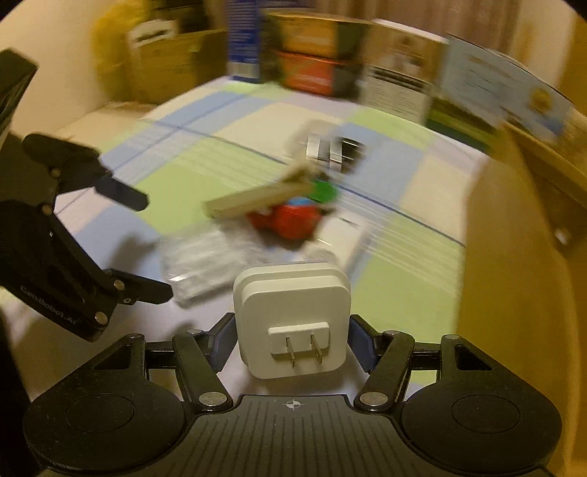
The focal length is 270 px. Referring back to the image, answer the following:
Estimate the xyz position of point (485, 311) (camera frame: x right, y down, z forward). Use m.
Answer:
(0.138, 0.041, 0.159)

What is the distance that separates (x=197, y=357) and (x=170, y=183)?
28.7 cm

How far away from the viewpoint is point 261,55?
1.567 feet

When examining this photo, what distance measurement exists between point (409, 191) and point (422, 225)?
57 millimetres

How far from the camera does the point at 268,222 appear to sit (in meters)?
0.236

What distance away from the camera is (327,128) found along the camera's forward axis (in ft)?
1.334

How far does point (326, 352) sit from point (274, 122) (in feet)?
1.294

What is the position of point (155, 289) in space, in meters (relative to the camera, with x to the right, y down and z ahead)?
(-0.085, 0.022, 0.154)

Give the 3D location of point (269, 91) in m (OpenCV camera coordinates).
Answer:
(-0.047, -0.341, 0.506)

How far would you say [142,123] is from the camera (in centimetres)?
42.3

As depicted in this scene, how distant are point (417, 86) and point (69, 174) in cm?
52.9

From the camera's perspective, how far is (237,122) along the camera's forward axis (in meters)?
0.411

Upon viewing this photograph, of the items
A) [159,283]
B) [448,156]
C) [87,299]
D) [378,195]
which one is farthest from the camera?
[448,156]

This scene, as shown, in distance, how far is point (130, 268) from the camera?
229 mm

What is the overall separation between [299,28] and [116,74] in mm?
1336

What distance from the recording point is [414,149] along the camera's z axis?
0.386 metres

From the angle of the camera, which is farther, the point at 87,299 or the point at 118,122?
the point at 118,122

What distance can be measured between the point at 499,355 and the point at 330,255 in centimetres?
15.6

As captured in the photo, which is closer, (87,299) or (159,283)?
(87,299)

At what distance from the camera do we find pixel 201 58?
929 millimetres

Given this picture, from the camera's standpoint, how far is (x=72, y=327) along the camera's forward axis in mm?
92

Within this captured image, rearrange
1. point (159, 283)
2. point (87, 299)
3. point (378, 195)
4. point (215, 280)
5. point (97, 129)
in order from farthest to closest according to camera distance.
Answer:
point (97, 129) → point (378, 195) → point (215, 280) → point (159, 283) → point (87, 299)

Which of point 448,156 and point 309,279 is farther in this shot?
point 448,156
